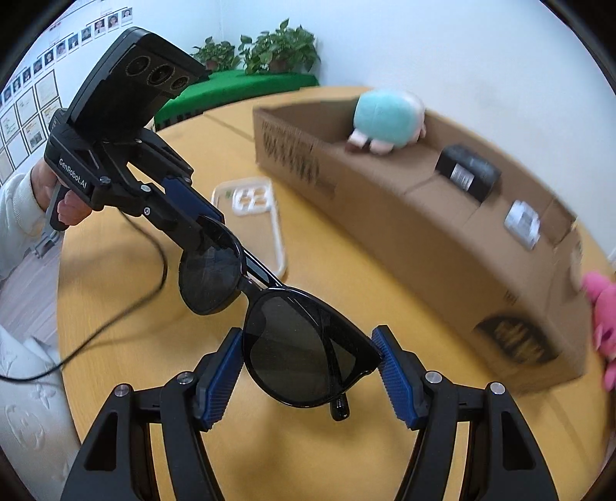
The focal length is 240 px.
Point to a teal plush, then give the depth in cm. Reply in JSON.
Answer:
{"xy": [389, 121], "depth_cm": 28.8}

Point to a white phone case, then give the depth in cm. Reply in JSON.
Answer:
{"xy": [254, 216], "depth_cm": 25.9}

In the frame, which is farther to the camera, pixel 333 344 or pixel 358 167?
pixel 358 167

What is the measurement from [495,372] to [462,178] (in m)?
0.292

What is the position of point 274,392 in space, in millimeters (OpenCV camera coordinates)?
(-17, 60, 105)

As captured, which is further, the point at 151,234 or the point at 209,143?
the point at 209,143

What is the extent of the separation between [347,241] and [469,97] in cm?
86.2

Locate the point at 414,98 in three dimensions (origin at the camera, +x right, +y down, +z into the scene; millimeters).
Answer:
(193, -311, 324)

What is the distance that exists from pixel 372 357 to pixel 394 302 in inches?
4.67

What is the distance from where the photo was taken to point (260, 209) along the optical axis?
26.4cm

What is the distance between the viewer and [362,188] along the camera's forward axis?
183 millimetres

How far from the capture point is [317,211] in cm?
26.8

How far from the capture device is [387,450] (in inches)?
5.11

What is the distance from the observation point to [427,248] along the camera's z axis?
0.161 meters

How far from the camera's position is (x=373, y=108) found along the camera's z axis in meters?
0.286

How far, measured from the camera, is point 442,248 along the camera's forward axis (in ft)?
0.485

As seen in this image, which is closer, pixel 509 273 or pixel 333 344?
pixel 333 344

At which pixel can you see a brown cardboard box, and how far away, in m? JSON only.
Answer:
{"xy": [443, 247], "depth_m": 0.148}

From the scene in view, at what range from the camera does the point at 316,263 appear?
0.225 metres

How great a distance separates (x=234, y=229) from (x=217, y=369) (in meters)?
0.190
